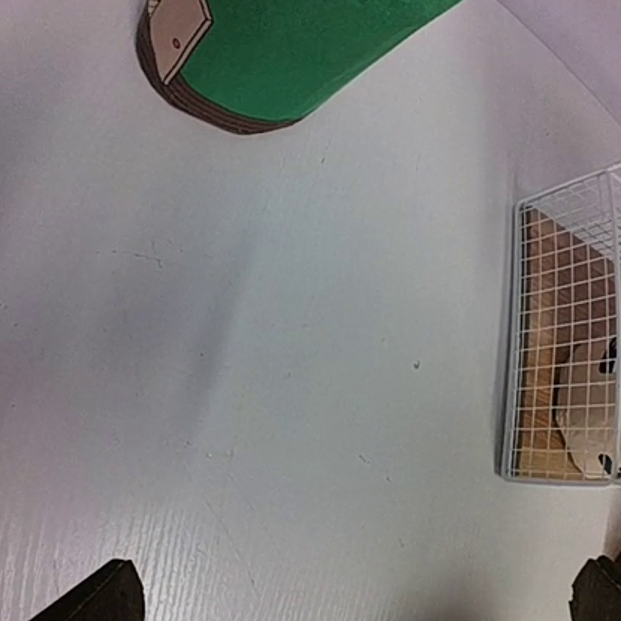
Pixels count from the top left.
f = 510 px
Q1. Scanning the image from right to left, would you reach the green roll at <249, 57> before or after the gripper?
[A] before [B] after
A1. [B]

Q2. Is it false that the wooden board at <569, 289> sits left of the photo's centre?
[A] no [B] yes
A2. [B]

